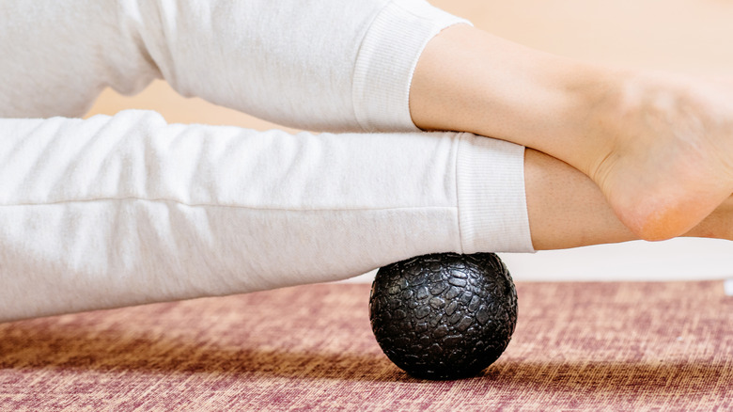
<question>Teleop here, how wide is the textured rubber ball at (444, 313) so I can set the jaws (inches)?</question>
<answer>Roughly 4 inches.</answer>
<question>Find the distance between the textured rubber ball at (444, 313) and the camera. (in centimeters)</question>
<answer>92 centimeters or so.</answer>
